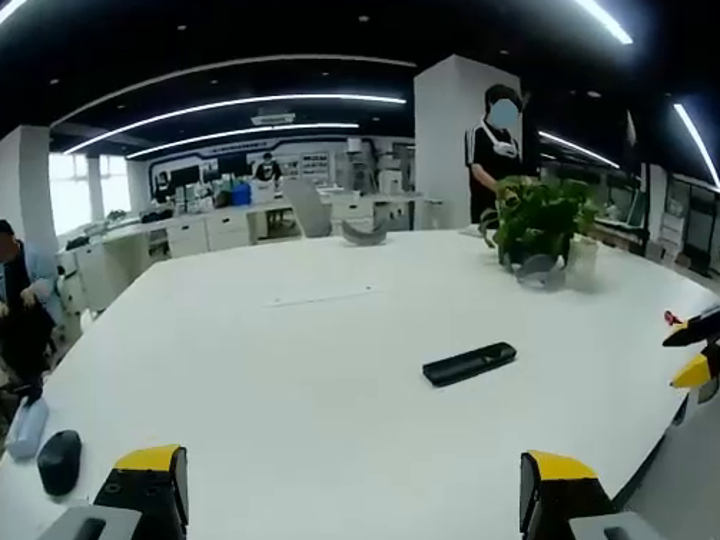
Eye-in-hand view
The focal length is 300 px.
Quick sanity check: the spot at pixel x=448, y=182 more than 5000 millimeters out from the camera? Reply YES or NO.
NO

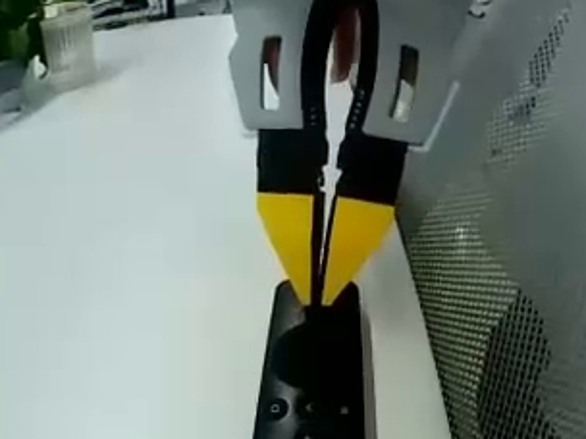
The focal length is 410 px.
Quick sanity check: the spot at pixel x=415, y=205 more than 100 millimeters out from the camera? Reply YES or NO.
YES

